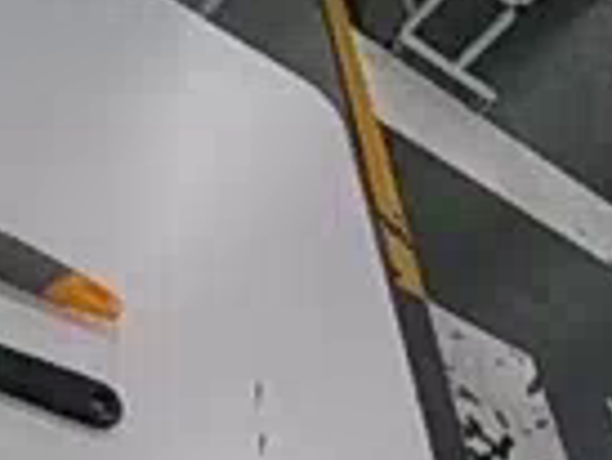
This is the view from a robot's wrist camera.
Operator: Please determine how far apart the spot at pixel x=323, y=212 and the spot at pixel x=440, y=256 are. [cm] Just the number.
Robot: 203.9
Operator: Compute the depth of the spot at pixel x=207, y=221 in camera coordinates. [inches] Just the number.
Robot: 24.3
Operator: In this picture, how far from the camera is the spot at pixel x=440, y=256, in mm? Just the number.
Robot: 2740
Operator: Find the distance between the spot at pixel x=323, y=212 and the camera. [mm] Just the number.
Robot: 732
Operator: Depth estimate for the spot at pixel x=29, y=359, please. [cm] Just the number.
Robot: 41.8
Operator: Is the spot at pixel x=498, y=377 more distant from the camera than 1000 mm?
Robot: Yes
